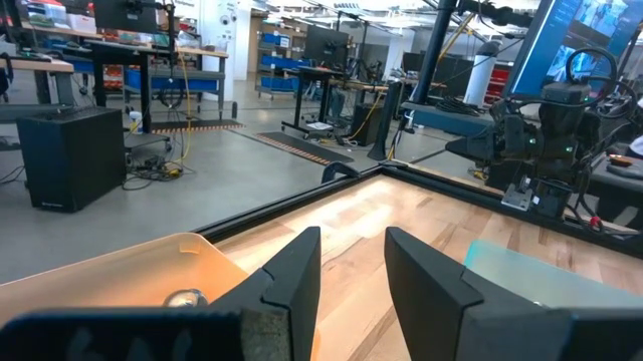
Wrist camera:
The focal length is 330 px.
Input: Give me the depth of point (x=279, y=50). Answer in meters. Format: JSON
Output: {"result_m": 5.88}
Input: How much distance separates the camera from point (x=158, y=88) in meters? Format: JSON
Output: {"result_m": 3.68}
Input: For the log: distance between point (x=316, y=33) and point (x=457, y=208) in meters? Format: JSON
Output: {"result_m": 4.26}
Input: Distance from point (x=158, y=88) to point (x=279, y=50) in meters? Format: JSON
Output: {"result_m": 2.79}
